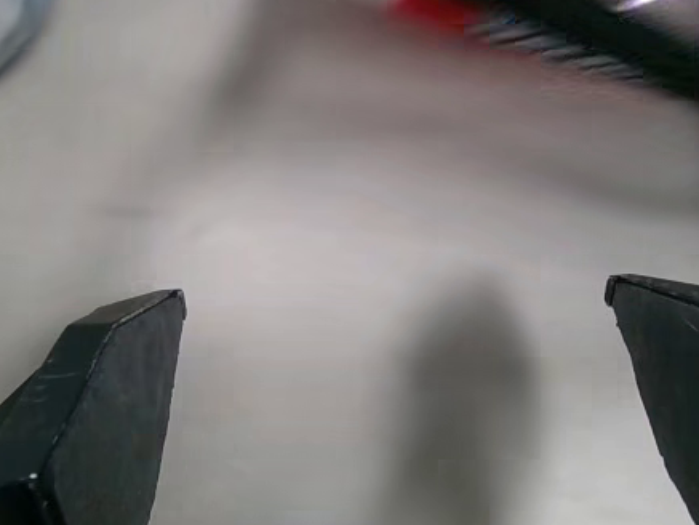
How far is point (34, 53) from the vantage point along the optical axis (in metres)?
0.140

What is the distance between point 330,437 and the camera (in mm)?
110

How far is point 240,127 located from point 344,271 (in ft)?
0.137

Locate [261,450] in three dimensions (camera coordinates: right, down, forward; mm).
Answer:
(-15, 31, 106)

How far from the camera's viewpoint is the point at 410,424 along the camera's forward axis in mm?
114

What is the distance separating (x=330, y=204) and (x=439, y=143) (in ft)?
0.099

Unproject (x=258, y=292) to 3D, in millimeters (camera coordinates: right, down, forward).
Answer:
(-17, 6, 120)

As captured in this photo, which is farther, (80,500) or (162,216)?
(162,216)

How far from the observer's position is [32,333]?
4.40 inches

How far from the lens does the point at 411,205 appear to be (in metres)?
0.134

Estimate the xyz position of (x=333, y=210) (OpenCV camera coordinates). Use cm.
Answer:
(-0.3, -1.1, 13.2)

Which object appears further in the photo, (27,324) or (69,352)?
(27,324)

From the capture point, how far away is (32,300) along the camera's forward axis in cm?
11.5

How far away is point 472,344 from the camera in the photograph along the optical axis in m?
0.122

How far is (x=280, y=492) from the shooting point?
0.104m

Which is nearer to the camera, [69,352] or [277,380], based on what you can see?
[69,352]

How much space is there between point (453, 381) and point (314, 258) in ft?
0.116

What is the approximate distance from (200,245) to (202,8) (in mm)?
65

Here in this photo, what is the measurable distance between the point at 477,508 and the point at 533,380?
2.6cm

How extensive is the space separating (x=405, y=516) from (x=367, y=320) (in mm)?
35

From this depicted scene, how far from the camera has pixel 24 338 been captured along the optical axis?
111 millimetres
